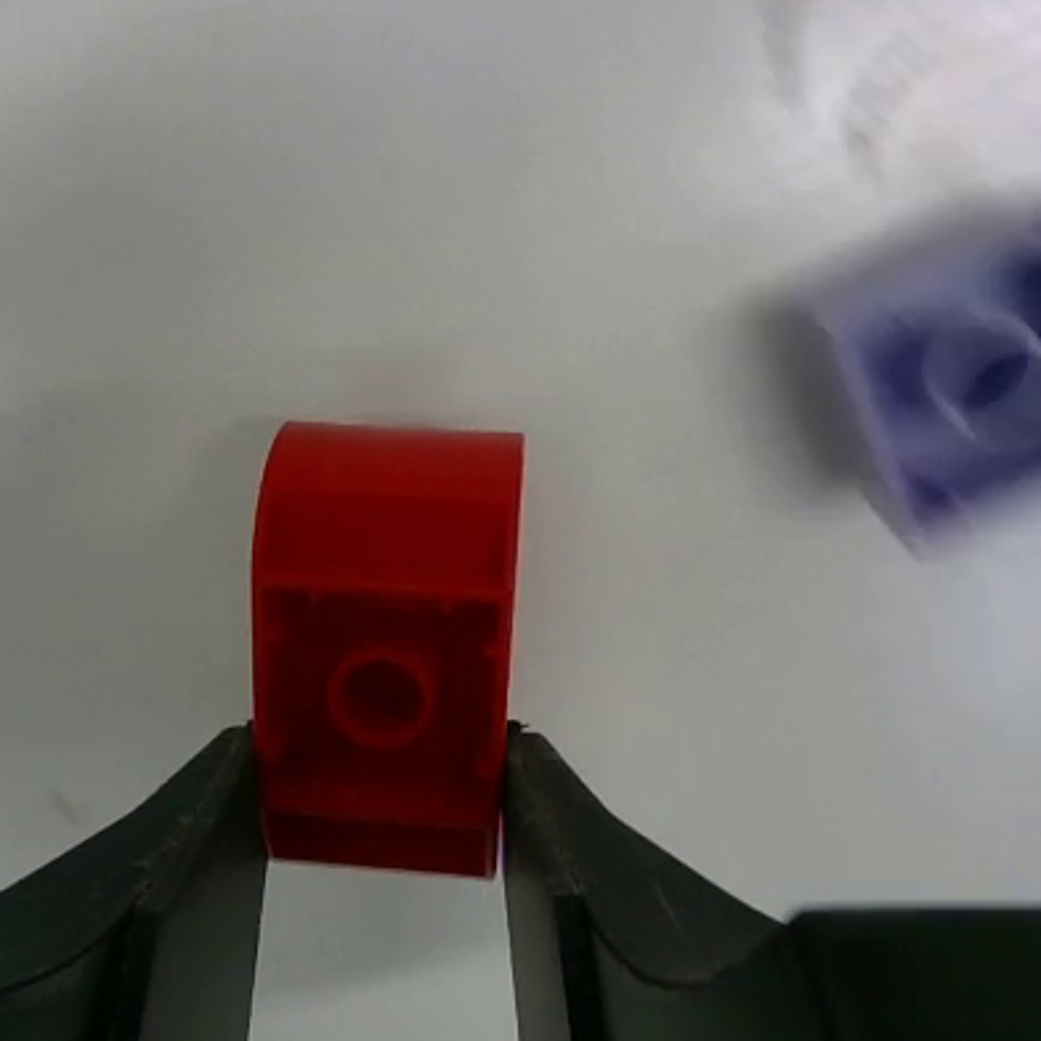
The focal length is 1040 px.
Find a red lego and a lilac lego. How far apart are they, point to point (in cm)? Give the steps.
Red lego: pixel (383, 551), depth ~ 12.3 cm
Lilac lego: pixel (986, 359), depth ~ 12.1 cm
Offset across the image ~ 7.4 cm
Depth offset = 12.3 - 12.1 = 0.2 cm
Straight-line distance = sqrt(offset across the image**2 + depth offset**2) = sqrt(7.4**2 + 0.2**2) = 7.4 cm
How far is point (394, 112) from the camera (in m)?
0.14
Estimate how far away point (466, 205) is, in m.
0.14
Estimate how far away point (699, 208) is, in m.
0.14
